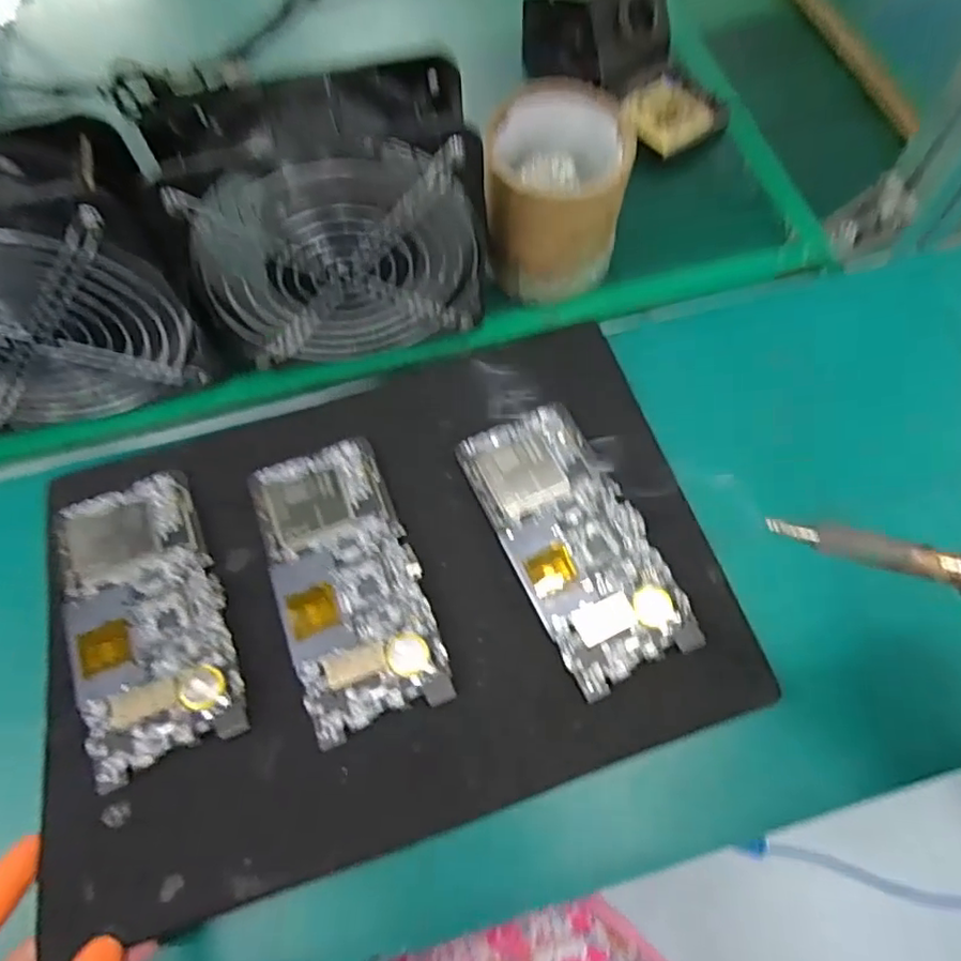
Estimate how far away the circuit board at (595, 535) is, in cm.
36.1
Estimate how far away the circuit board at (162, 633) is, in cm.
33.2
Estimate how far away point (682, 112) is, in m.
0.475
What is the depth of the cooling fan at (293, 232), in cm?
35.0
